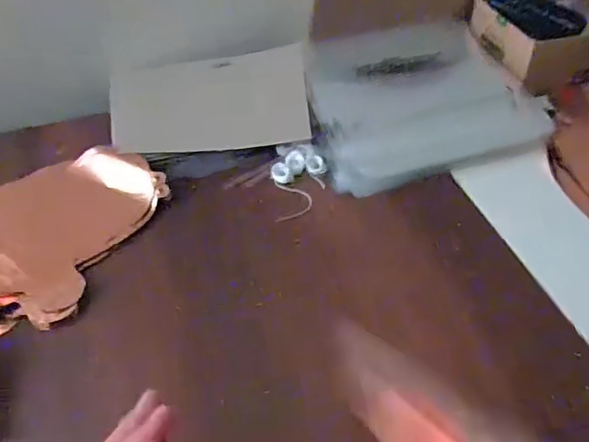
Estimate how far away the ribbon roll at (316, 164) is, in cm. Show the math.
Opposite edges: (305, 166), (326, 166)
Physical span ≈ 2.1 cm
Span in pixels = 326 - 305 = 21 px
Focal length ≈ 550 px
Distance = focal length × physical span / span in pixels = 550 × 2.1 / 21 = 55.0 cm
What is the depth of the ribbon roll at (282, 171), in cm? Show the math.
Opposite edges: (270, 175), (293, 175)
Physical span ≈ 2.3 cm
Span in pixels = 293 - 270 = 23 px
Distance = focal length × physical span / span in pixels = 550 × 2.3 / 23 = 55.0 cm
